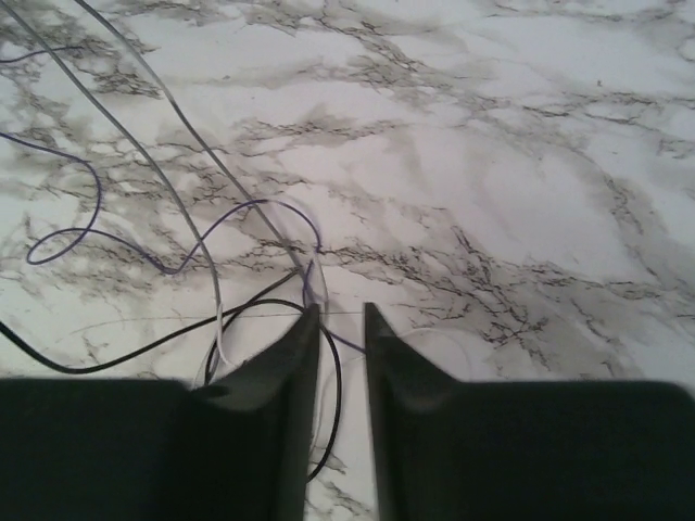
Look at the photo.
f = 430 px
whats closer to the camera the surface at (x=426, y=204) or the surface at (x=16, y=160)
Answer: surface at (x=426, y=204)
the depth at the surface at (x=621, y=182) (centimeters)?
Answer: 27.0
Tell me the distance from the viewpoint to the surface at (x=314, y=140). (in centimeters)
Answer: 30.8
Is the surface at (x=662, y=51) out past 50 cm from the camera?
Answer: no
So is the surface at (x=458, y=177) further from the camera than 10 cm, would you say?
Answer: yes
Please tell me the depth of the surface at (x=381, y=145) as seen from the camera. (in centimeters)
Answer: 30.0
